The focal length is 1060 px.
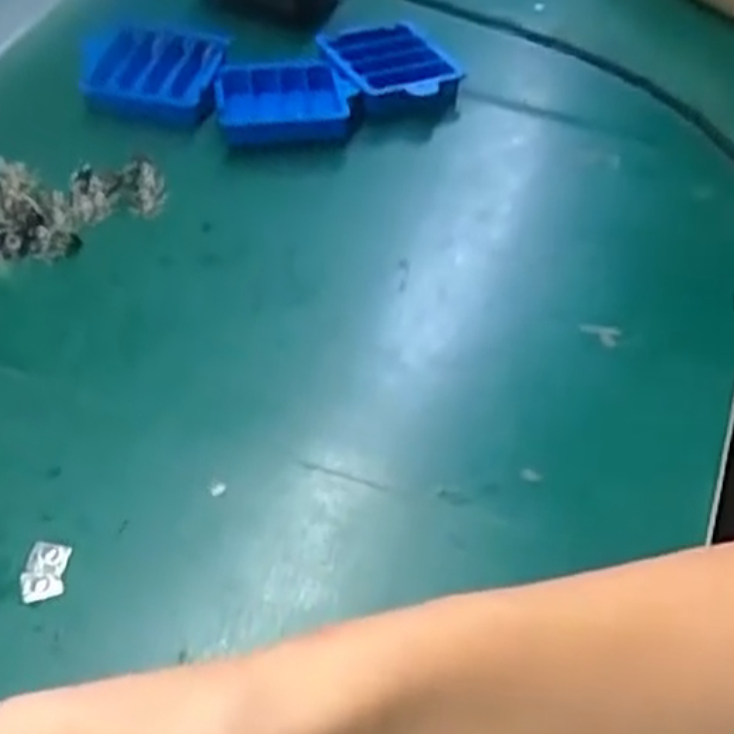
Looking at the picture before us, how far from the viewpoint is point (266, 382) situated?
0.464m

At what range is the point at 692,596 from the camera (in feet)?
1.048

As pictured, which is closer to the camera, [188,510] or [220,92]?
[188,510]

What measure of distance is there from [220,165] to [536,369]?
21.1 centimetres

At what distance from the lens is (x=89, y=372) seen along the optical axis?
1.554 feet

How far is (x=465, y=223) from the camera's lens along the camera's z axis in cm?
55.3

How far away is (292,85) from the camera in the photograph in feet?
1.986

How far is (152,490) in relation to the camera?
1.398 ft

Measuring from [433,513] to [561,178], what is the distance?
0.240 m

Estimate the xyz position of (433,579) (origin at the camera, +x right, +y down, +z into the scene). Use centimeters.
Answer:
(2.6, 8.2, 40.3)

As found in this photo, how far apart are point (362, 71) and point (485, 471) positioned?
285mm

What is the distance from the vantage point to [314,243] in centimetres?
53.3

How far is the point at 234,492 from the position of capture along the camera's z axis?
16.70 inches

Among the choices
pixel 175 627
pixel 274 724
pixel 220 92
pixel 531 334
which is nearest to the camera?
pixel 274 724

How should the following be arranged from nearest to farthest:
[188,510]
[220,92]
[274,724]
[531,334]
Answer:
[274,724] → [188,510] → [531,334] → [220,92]

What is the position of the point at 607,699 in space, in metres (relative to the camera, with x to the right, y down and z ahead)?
(0.070, 0.097, 0.304)

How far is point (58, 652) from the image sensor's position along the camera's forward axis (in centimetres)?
37.3

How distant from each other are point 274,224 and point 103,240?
0.086 meters

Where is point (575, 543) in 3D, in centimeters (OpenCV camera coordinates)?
(8.2, 7.0, 41.5)

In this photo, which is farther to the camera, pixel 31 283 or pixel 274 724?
pixel 31 283

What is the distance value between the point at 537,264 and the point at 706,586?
24.4 cm

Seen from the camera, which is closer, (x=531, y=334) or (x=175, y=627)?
(x=175, y=627)

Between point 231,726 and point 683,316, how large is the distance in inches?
12.59
